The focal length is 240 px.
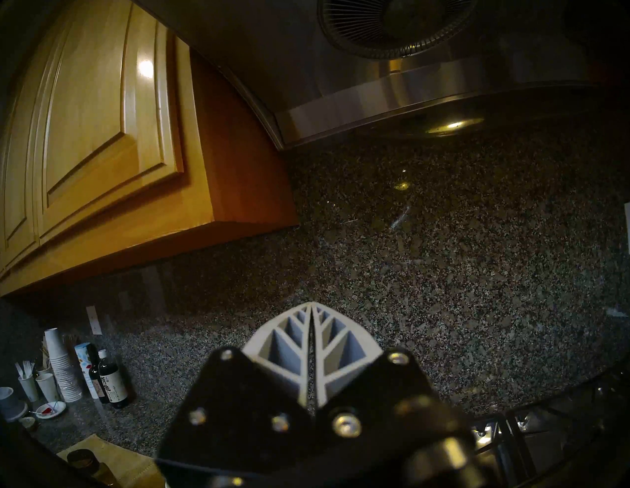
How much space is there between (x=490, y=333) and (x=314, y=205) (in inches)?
17.17

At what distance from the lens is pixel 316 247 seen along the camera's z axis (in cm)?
50.9

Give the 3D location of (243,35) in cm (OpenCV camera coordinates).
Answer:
(-8.3, -24.6, 24.4)

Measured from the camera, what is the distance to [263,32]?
24.7cm

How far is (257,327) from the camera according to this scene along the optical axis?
0.561 metres

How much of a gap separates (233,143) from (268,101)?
140mm

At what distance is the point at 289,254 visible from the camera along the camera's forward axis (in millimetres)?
527

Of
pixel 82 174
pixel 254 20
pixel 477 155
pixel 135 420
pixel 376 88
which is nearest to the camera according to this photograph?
pixel 254 20

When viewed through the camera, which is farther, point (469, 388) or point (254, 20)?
point (469, 388)

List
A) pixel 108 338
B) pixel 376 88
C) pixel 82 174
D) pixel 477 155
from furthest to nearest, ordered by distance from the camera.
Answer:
pixel 108 338, pixel 477 155, pixel 376 88, pixel 82 174

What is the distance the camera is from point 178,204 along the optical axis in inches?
10.24

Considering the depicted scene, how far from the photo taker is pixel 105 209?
0.282 meters

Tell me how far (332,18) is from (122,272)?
84.1 centimetres

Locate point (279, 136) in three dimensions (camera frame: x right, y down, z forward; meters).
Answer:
(-0.068, -0.204, 0.446)

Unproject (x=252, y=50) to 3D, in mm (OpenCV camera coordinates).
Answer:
(-79, -246, 274)

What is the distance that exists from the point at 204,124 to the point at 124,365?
0.909m

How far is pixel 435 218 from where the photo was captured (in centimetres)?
44.4

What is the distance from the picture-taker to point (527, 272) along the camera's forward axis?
15.88 inches

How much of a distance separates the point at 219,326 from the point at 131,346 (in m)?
0.396

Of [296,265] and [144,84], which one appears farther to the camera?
[296,265]

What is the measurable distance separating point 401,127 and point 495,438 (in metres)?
0.578

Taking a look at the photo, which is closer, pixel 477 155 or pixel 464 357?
pixel 477 155

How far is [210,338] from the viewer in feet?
1.972
